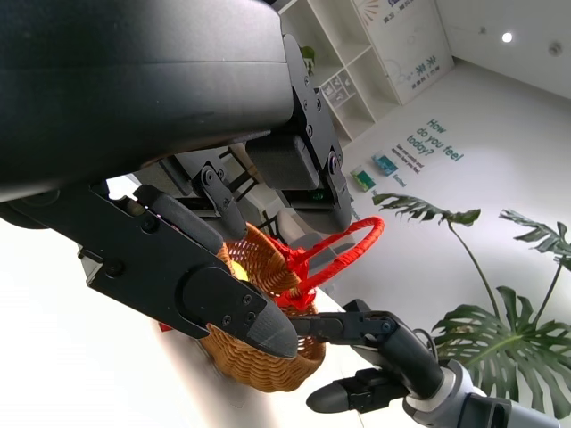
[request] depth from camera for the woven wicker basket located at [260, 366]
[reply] Depth: 0.31 m.
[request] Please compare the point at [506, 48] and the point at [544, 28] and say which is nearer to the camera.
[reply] The point at [544, 28] is closer.
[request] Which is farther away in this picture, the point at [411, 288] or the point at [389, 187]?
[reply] The point at [389, 187] is further away.
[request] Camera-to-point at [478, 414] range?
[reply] 0.28 m.
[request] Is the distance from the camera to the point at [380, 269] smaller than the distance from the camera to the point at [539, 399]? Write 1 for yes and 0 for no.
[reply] 0
